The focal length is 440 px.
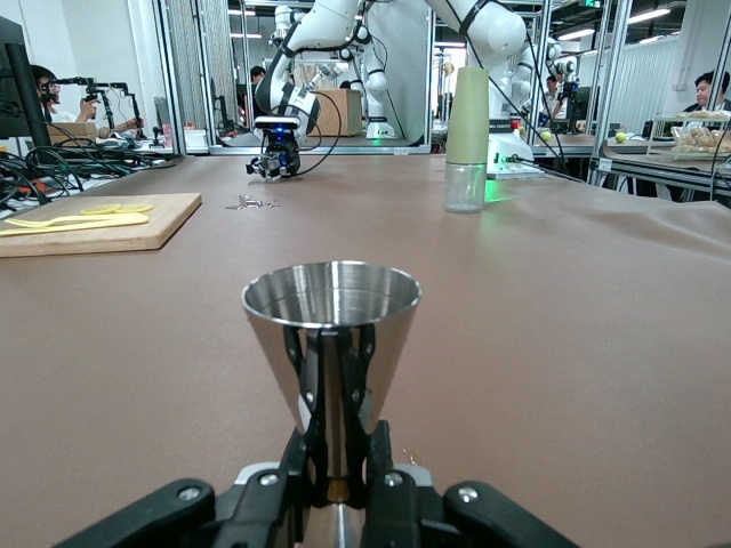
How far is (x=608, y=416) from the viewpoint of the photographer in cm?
24.9

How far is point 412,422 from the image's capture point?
24.4 centimetres

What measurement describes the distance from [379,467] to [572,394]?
18.7cm

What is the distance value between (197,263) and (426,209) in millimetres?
436

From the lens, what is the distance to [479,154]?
0.735m

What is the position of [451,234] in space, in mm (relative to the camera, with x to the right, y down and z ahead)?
(117, -63, 633)

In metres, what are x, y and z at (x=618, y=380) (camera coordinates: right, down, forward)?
(0.160, 0.066, 0.283)

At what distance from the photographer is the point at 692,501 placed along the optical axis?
0.636ft

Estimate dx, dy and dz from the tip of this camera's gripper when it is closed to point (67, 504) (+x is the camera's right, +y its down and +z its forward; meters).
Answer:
(-0.121, 0.036, 0.026)

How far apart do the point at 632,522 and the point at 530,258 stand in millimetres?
375

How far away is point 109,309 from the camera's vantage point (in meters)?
0.383

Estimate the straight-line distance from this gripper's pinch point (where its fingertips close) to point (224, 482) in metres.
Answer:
0.075

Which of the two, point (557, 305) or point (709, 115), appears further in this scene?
point (709, 115)

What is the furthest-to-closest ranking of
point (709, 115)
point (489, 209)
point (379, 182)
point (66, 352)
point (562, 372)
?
point (709, 115)
point (379, 182)
point (489, 209)
point (66, 352)
point (562, 372)

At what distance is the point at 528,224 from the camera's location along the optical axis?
27.26 inches

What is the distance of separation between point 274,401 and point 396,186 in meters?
0.856

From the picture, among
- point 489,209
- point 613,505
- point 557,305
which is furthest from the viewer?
point 489,209

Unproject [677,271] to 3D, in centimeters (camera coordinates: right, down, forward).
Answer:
(33.8, -0.8, 48.1)

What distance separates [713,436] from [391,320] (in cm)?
23.1

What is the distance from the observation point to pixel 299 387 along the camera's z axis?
10.9 cm

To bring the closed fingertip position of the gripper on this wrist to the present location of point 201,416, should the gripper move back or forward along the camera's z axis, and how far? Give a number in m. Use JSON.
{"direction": "forward", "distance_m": 0.082}

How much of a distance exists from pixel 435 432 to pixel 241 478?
0.441ft

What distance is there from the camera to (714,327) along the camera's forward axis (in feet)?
1.167

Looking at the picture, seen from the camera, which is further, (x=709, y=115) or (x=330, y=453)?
(x=709, y=115)

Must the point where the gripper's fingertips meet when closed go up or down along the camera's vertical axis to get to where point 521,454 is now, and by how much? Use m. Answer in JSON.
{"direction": "down", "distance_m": 0.026}

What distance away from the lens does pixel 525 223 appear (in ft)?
2.299

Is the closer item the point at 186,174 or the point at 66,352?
the point at 66,352
